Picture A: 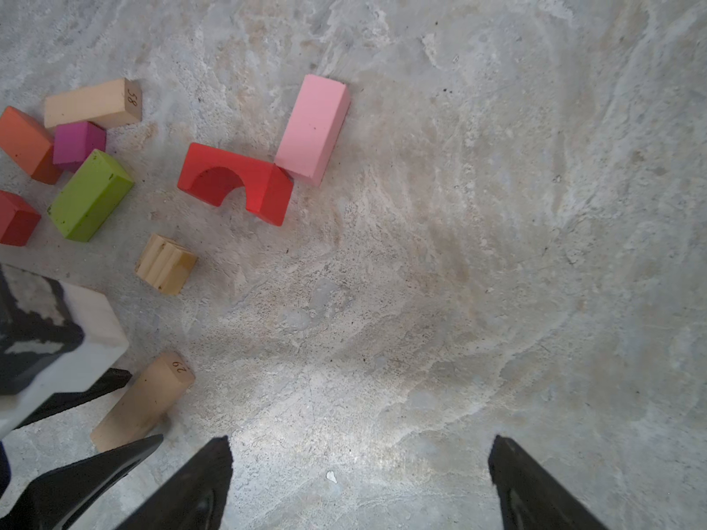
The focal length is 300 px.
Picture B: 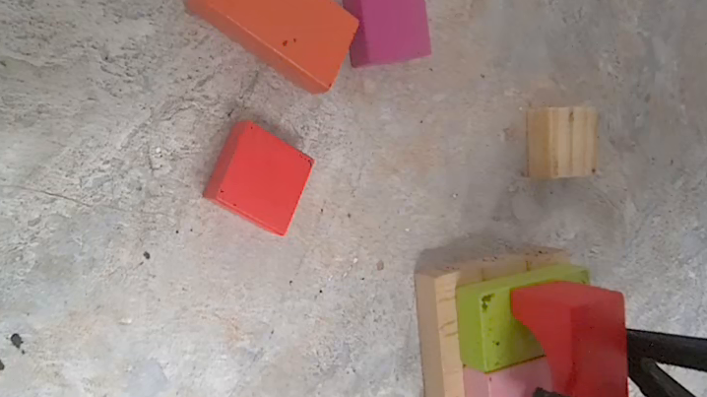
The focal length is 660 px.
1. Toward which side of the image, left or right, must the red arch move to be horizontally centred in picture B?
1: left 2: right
1
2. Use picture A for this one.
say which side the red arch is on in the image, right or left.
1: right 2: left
2
